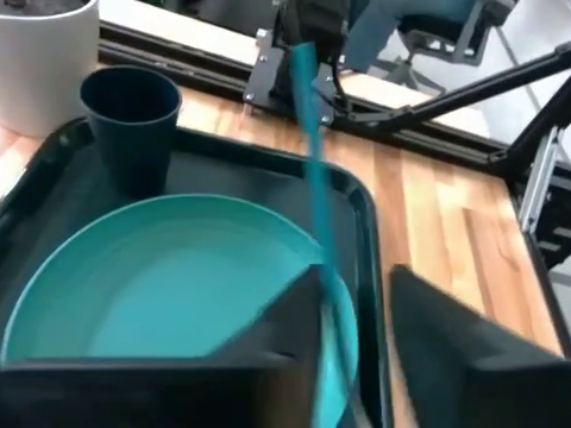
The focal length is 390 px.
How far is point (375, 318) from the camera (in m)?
0.365
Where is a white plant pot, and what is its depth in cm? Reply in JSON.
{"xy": [18, 60], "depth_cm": 32.7}
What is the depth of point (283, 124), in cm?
53.6
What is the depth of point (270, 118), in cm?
53.6
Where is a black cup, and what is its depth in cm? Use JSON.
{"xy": [131, 109], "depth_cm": 35.7}
